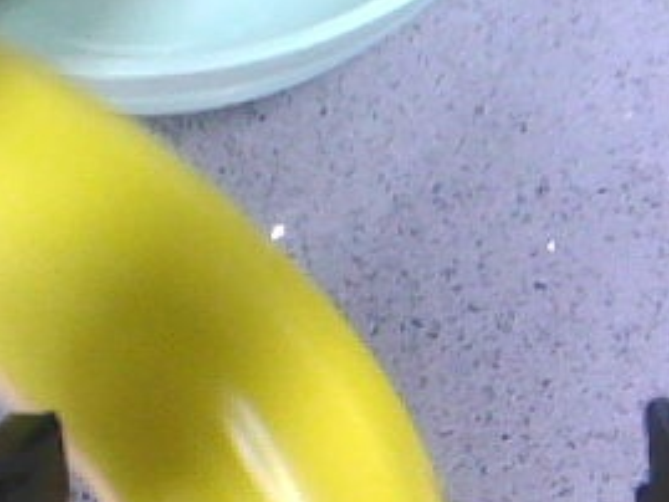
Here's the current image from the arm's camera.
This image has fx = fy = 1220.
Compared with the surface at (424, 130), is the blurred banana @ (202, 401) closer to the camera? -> yes
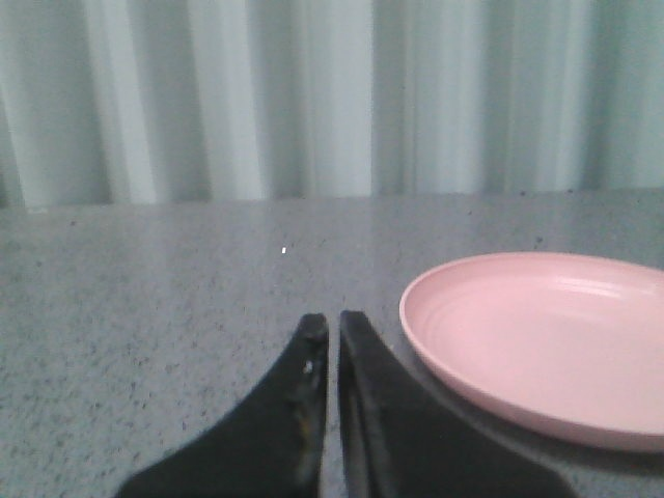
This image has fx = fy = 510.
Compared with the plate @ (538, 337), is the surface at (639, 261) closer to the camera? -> no
